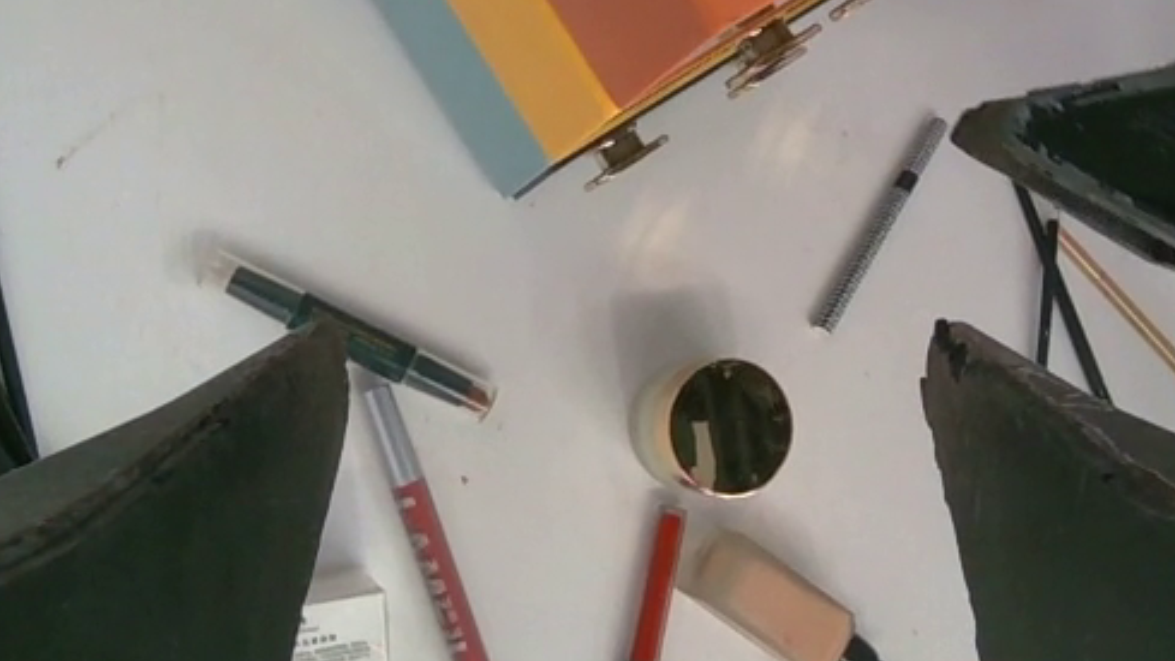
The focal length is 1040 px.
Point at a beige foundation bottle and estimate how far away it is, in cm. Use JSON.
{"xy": [741, 582], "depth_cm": 42.2}
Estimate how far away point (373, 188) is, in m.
0.42
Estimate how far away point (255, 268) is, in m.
0.40
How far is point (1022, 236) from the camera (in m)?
0.54
